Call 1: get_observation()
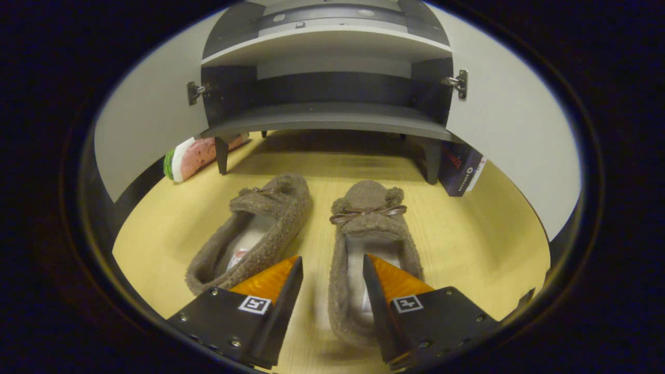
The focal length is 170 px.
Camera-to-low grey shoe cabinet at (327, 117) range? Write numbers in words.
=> Twenty-four centimetres.
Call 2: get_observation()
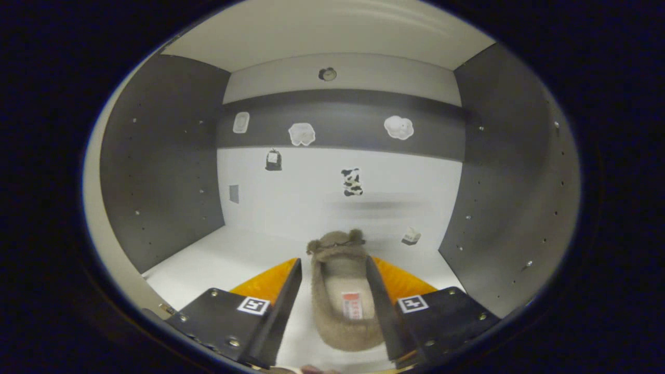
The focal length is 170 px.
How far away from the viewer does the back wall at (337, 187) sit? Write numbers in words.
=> Twenty-nine centimetres.
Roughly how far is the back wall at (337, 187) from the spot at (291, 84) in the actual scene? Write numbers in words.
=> Twenty-four centimetres.
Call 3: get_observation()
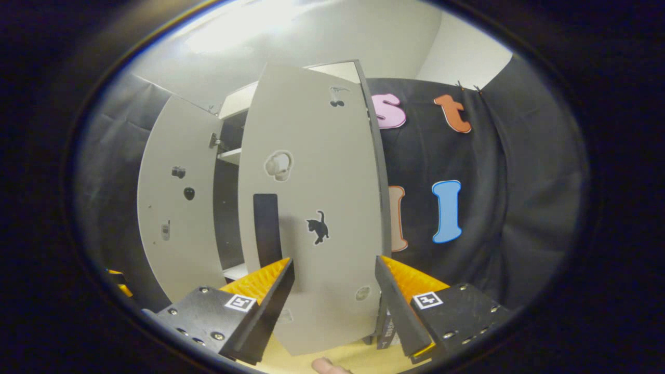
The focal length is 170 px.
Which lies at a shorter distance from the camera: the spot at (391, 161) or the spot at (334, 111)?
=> The spot at (334, 111).
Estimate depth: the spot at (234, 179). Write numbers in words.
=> Fifty-six centimetres.
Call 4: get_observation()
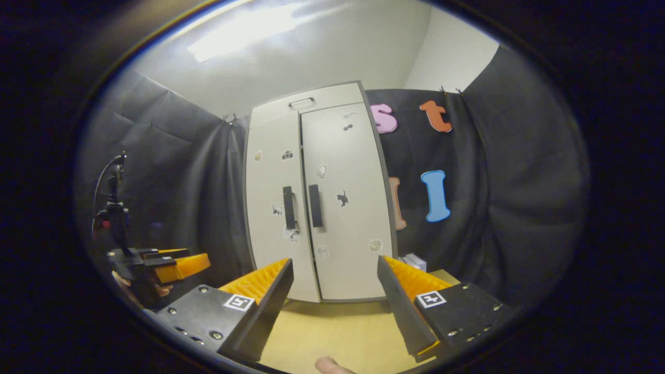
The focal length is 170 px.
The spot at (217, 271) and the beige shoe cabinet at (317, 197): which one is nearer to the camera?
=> The beige shoe cabinet at (317, 197).
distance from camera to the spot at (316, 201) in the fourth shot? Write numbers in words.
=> Fifty-four centimetres.
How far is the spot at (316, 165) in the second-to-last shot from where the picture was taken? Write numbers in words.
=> Twenty-eight centimetres.
